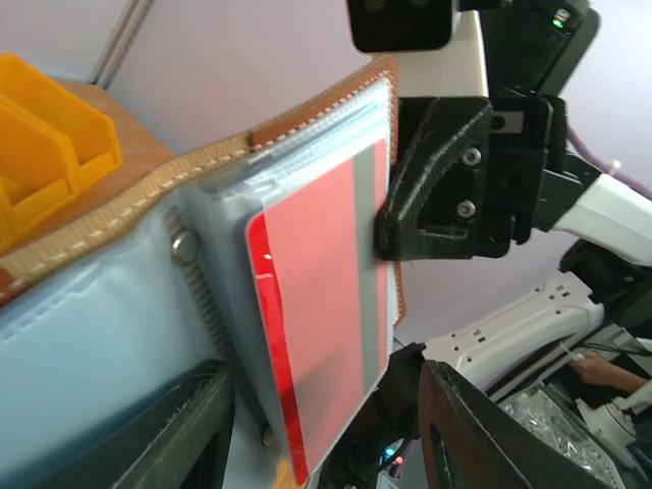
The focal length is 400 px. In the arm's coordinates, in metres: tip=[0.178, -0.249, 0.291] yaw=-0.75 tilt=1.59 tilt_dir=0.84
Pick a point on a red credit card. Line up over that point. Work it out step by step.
Red credit card: pixel (320, 280)
Going straight down, the gripper lands at: (310, 397)
Error right in the image ≈ -0.016 m, after correcting for the viewing angle (in raw pixels, the point is right of the landing spot)
Error up in the image ≈ 0.007 m
Image right, in the arm's axes = (cos(yaw), sin(yaw)) = (cos(-0.75), sin(-0.75)) = (0.732, -0.682)
Image up, in the arm's axes = (-sin(yaw), cos(yaw)) = (0.682, 0.732)
Move = error right × image right + error up × image up = -0.016 × (0.732, -0.682) + 0.007 × (0.682, 0.732) = (-0.007, 0.016) m
Goal = tip + move = (0.178, -0.249) + (-0.007, 0.016) = (0.171, -0.233) m
Distance to move = √((-0.007)² + 0.016²) = 0.017 m
Already lined up (within 0.02 m)? 0.017 < 0.02, so yes
